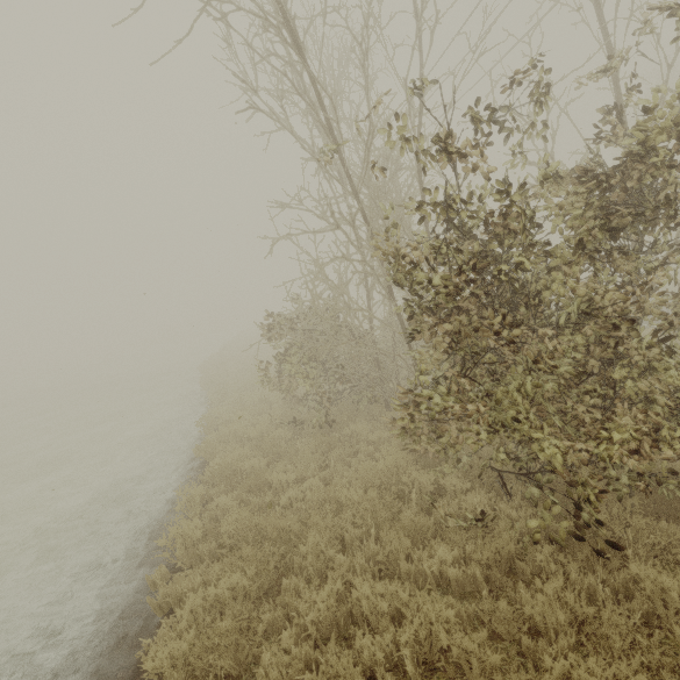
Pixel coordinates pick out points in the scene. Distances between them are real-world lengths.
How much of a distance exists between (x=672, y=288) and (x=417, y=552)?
27370mm

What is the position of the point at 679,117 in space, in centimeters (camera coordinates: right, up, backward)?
(314, 205, -334)

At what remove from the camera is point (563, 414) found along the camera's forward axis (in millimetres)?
4886

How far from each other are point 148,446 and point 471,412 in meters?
12.2

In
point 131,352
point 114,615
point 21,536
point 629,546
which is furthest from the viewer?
point 131,352

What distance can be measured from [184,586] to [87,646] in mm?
1395

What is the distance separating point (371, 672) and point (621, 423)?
3.55 meters

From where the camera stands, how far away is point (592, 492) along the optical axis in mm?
3682

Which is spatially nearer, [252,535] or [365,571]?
[365,571]

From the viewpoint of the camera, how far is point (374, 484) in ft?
21.9

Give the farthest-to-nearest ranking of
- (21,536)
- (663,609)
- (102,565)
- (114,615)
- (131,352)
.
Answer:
(131,352), (21,536), (102,565), (114,615), (663,609)

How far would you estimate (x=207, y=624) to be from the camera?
4.81m

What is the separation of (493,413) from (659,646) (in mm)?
2714

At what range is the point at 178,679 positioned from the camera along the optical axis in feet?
12.6

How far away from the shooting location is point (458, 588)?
181 inches

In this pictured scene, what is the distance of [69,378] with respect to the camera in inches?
1376

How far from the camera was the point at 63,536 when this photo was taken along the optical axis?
8101 mm

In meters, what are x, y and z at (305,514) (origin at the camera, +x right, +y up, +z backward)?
(-0.57, -2.88, -6.24)

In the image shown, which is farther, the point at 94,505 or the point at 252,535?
the point at 94,505

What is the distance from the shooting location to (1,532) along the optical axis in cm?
907

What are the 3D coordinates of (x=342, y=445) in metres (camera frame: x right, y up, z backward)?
(0.07, -2.49, -8.85)
